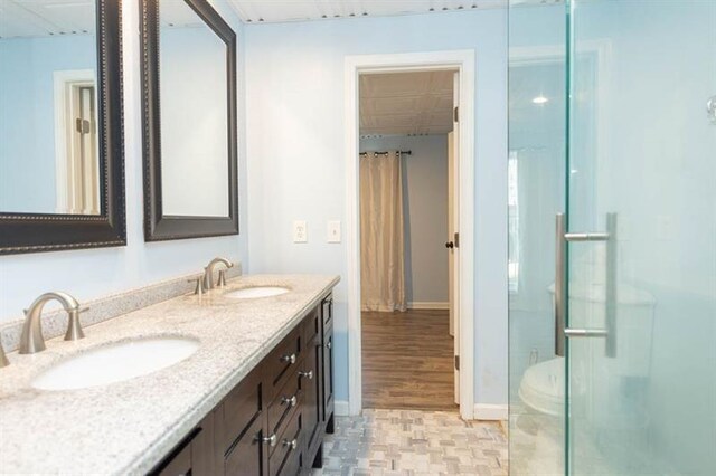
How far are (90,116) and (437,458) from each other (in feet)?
6.48

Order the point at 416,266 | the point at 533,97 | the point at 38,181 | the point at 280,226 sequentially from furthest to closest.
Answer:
the point at 416,266
the point at 280,226
the point at 533,97
the point at 38,181

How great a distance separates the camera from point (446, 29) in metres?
2.13

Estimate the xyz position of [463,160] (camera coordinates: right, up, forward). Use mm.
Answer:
(594, 436, 2170)

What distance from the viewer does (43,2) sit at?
3.27ft

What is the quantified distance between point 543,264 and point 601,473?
75 centimetres

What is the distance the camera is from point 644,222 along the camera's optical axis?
4.51ft

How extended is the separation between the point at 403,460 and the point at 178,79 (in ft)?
6.48

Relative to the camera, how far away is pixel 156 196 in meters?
1.41

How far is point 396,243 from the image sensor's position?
482cm

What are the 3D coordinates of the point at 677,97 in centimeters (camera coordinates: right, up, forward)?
(108, 48, 131)

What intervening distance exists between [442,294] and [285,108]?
3.44m

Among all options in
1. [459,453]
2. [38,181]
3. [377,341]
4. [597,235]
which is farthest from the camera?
[377,341]

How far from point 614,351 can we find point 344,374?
1.42m

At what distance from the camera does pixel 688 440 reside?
1344 mm

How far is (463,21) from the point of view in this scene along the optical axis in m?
2.12

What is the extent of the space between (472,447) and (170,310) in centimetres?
161

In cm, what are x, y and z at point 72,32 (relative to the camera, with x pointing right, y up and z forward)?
(-80, 57, 108)

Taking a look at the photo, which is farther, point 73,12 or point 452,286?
point 452,286

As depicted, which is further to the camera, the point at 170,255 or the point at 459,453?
the point at 459,453

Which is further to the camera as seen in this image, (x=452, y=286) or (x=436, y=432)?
(x=452, y=286)

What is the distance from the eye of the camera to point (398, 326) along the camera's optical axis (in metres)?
4.17

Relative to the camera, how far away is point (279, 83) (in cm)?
224
